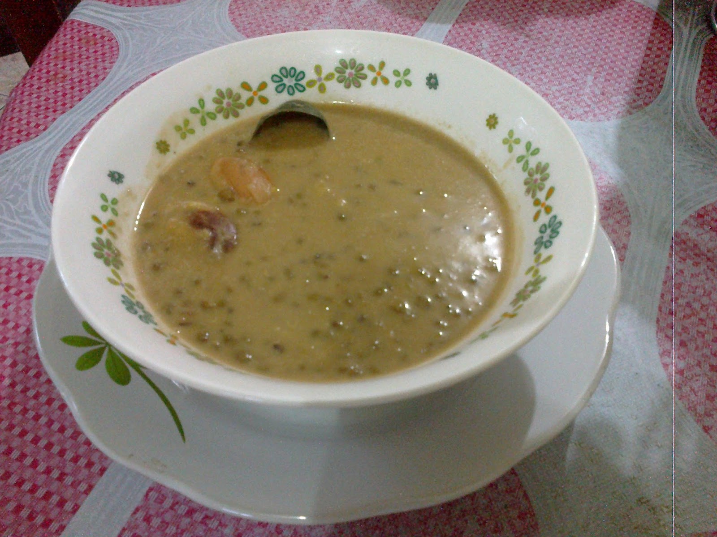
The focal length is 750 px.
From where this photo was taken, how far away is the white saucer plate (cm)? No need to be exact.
23cm.

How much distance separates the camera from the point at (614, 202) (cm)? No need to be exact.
32cm.

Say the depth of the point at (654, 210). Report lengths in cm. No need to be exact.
32cm.

